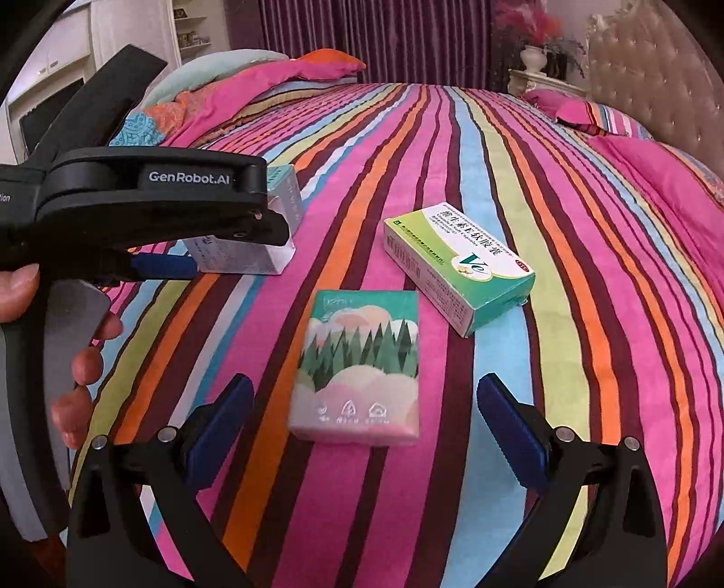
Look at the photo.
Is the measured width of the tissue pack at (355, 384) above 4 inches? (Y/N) N.
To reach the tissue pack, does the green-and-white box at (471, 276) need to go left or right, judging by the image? left
